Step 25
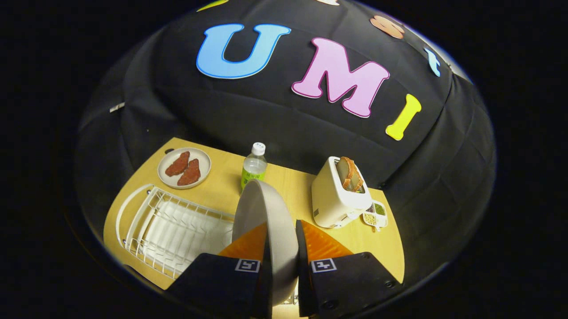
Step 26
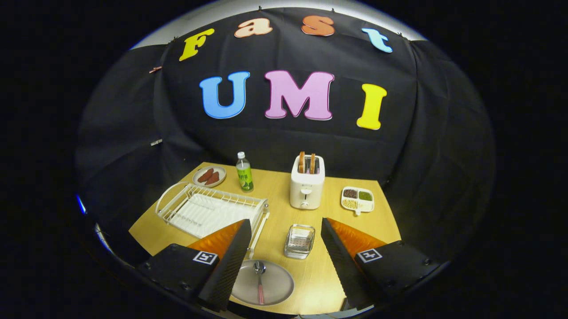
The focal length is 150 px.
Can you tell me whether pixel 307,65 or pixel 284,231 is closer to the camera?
pixel 284,231
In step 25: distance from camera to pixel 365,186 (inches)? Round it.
15
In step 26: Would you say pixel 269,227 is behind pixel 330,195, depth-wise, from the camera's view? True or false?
False
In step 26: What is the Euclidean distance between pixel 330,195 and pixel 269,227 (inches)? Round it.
12
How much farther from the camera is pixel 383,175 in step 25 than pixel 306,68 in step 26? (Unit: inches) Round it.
10
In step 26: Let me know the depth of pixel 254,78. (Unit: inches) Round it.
24
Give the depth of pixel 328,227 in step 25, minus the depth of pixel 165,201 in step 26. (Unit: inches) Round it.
-5
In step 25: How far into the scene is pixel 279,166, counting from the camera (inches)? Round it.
23
